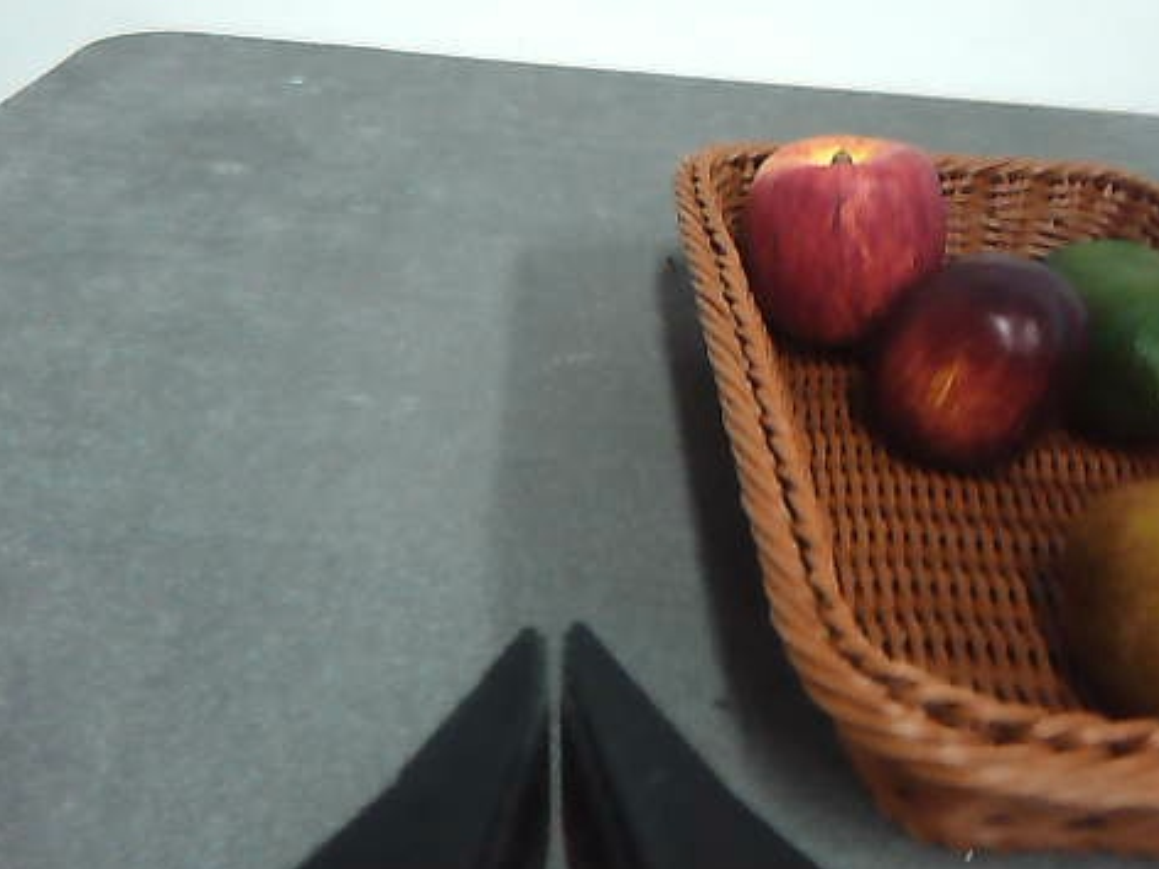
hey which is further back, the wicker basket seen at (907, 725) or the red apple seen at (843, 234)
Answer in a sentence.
Checking the wicker basket seen at (907, 725) against the red apple seen at (843, 234), the farther from the camera turns out to be the red apple.

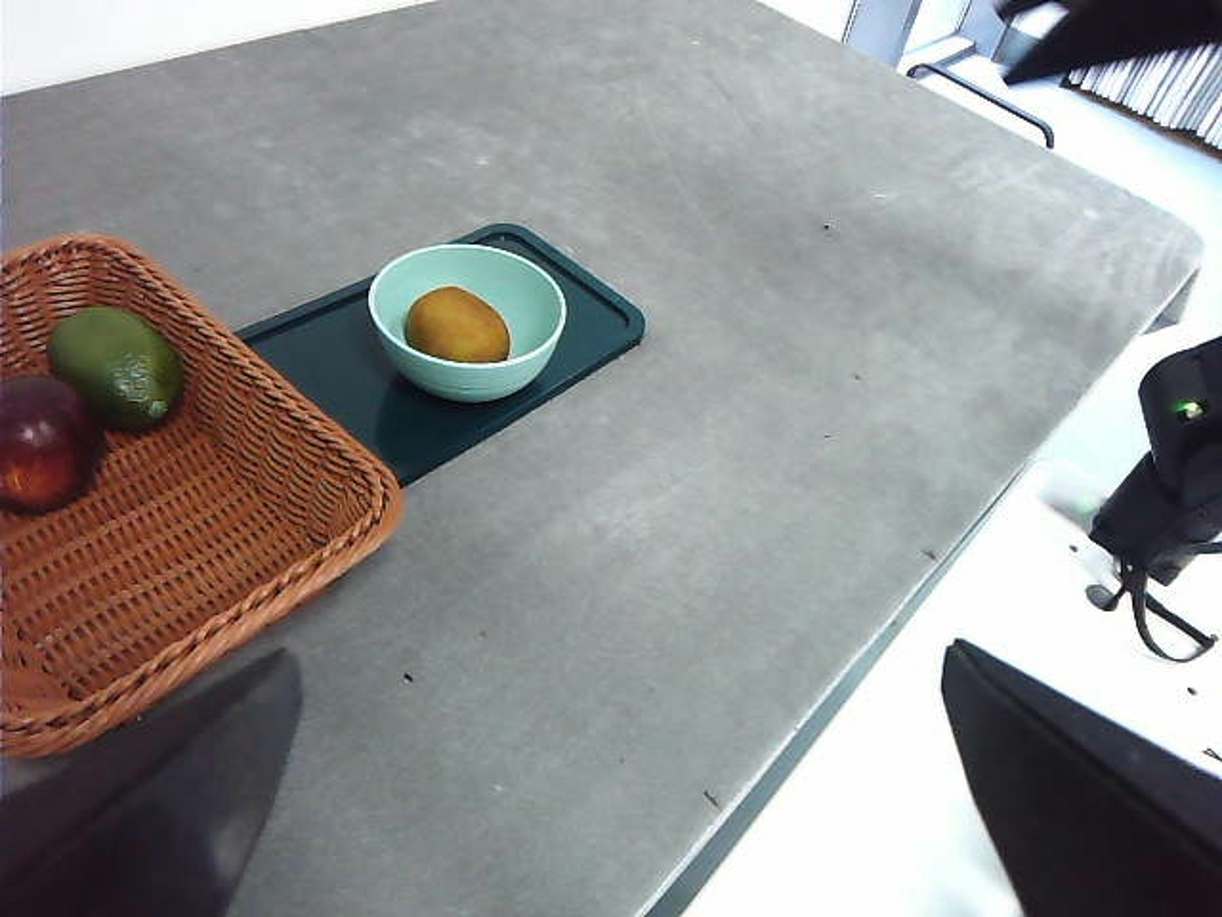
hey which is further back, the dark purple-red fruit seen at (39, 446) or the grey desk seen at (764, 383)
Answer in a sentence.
Checking the dark purple-red fruit seen at (39, 446) against the grey desk seen at (764, 383), the farther from the camera turns out to be the grey desk.

